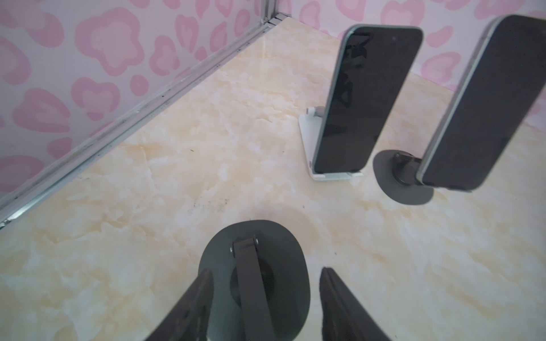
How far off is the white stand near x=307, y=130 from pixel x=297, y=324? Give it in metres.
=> Approximately 0.226 metres
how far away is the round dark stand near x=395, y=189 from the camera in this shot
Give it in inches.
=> Approximately 10.3 inches
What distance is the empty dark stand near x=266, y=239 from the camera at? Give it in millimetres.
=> Approximately 147 millimetres
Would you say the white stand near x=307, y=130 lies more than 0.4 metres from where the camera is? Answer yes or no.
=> No
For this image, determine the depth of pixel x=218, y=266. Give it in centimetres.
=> Approximately 14.2 centimetres
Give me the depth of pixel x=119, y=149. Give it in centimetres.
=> Approximately 25.8 centimetres
